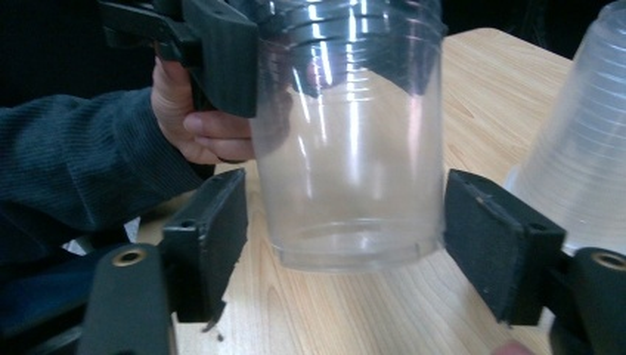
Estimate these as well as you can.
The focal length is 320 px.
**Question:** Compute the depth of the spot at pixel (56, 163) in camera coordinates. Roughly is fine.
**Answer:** 26 centimeters.

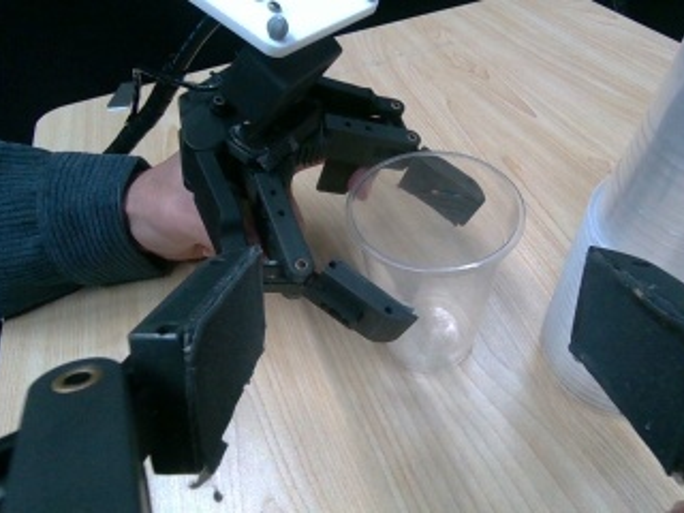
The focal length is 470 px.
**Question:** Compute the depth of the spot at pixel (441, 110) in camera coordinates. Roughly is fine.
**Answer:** 40 centimeters.

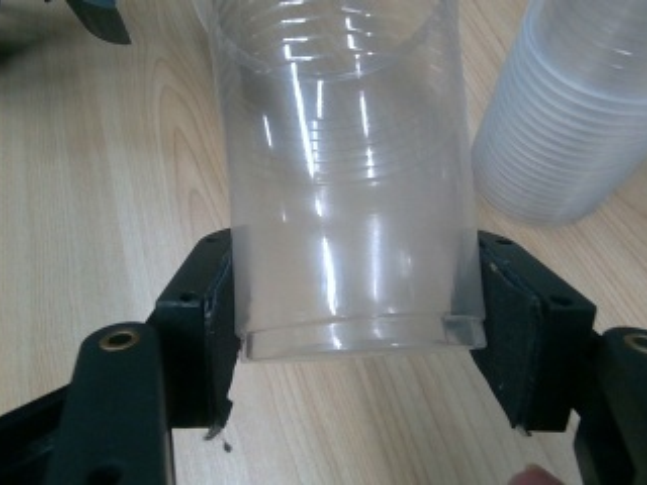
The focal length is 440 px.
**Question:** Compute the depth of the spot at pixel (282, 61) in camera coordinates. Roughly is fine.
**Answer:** 8 centimeters.

